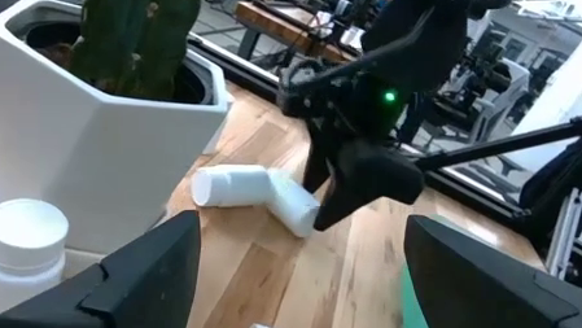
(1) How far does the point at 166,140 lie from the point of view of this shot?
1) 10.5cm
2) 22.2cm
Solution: 2
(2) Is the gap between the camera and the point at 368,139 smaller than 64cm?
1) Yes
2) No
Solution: 1
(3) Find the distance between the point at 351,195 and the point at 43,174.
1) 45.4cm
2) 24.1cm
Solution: 2
